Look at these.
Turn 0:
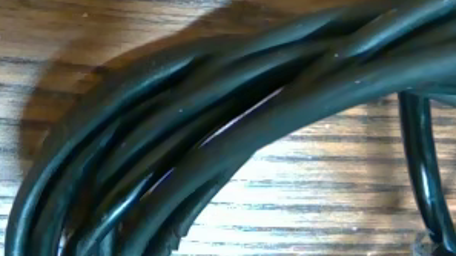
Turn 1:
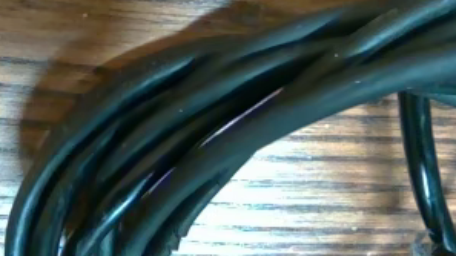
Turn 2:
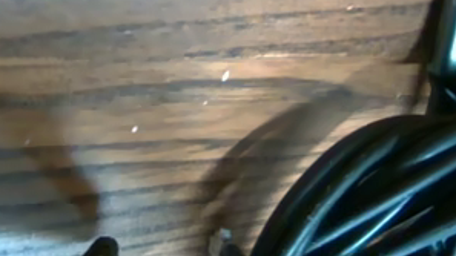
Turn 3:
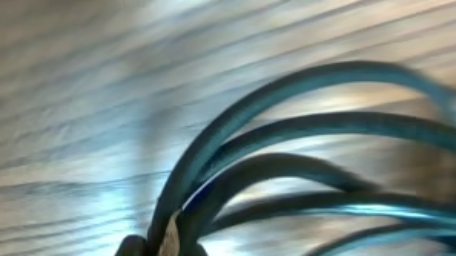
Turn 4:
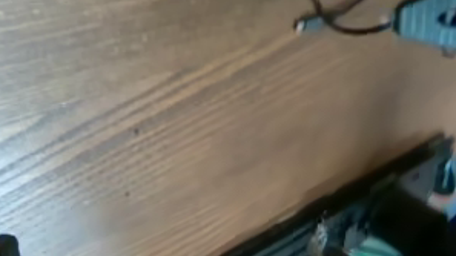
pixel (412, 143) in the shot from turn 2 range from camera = 12 cm.
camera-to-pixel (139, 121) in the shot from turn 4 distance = 36 cm.
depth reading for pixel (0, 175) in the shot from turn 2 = 8 cm.
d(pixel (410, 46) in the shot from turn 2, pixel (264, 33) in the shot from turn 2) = 4 cm.
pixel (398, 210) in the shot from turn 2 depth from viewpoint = 12 cm.
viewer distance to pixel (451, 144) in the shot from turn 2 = 12 cm.
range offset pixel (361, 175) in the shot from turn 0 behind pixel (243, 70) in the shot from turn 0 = 3 cm.
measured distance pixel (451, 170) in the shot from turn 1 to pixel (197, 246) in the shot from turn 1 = 6 cm.
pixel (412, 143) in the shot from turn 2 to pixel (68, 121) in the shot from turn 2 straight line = 8 cm.
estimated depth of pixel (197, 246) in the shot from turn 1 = 11 cm.
